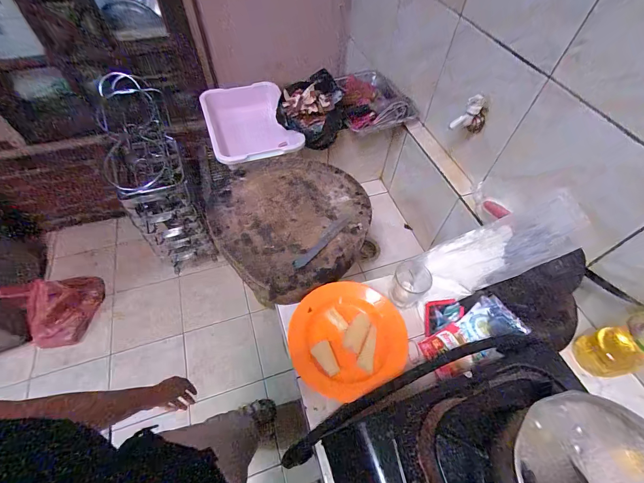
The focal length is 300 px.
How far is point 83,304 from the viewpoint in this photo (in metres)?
1.221

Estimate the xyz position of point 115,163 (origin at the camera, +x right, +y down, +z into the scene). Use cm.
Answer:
(-80.8, -30.4, 119.2)

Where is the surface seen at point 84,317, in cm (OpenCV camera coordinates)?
(-95.2, 30.4, 122.0)

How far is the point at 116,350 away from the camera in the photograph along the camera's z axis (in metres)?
1.228

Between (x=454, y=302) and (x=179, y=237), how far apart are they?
1.042 metres

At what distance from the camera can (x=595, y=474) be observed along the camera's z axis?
308 millimetres

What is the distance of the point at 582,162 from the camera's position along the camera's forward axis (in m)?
0.554

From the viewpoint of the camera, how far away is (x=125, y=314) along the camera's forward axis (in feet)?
4.303

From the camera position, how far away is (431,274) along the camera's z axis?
1.886ft

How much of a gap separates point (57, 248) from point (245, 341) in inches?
39.21

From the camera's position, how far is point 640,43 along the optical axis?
0.444 metres

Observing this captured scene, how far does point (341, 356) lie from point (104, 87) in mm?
1208

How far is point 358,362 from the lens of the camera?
0.545m

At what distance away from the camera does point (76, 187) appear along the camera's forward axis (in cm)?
122.3

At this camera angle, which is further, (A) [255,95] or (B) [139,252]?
(B) [139,252]

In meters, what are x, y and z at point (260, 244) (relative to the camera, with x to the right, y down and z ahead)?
(-0.126, 0.005, 0.630)

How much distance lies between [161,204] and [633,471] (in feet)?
4.064

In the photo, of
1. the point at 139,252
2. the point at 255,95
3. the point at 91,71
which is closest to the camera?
the point at 255,95

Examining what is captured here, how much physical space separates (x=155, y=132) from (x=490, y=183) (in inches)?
46.32

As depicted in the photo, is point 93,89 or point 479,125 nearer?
point 479,125

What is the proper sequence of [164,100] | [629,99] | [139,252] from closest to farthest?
[629,99]
[164,100]
[139,252]

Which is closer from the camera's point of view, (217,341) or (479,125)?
(479,125)

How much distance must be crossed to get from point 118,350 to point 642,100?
1657mm
